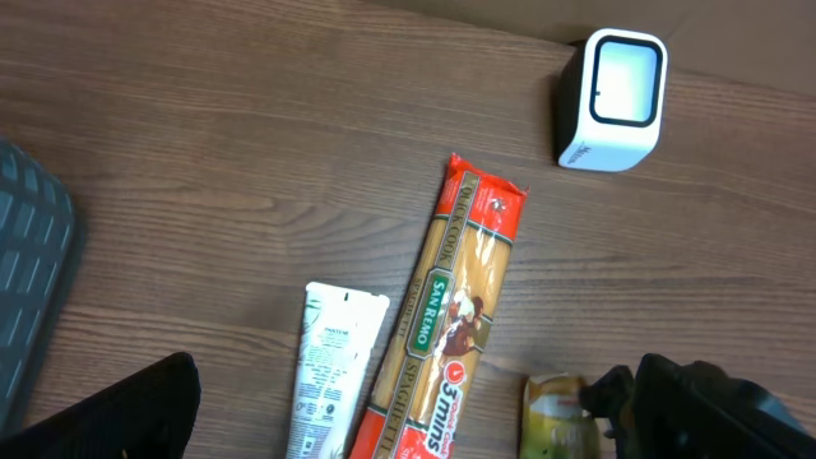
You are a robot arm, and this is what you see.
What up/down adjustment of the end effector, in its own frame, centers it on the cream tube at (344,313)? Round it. Move 16 centimetres down.
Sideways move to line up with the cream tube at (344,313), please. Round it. 6 centimetres left, more or less.
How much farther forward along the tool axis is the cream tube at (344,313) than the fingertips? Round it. I'd say 23 centimetres.
